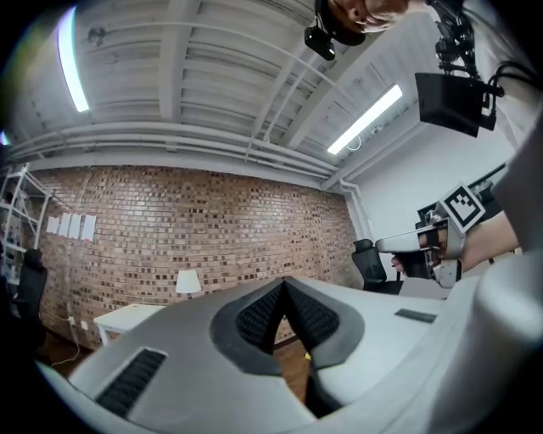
Q1. How do point (x=359, y=220) and point (x=159, y=256) compare, which is closer to the camera? Format: JSON
A1. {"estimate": "point (x=159, y=256)"}

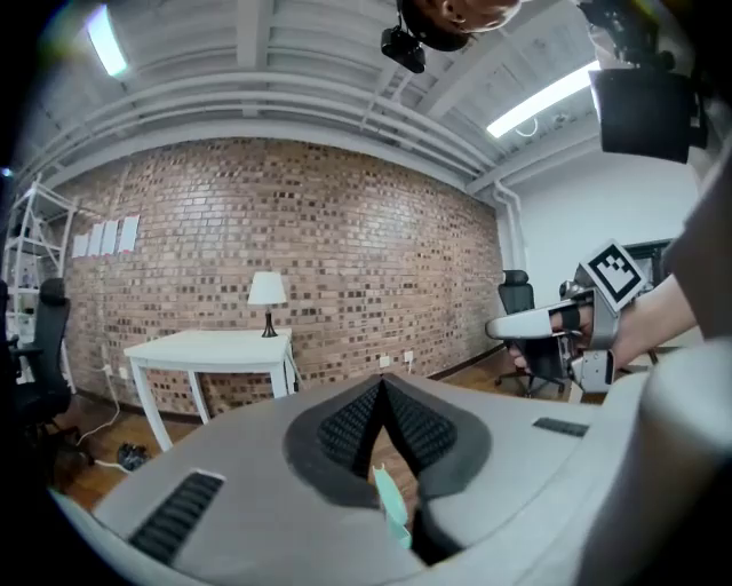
Q2. How do point (x=267, y=256) and point (x=507, y=169) compare, which is closer to the camera? Format: JSON
A2. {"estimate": "point (x=267, y=256)"}

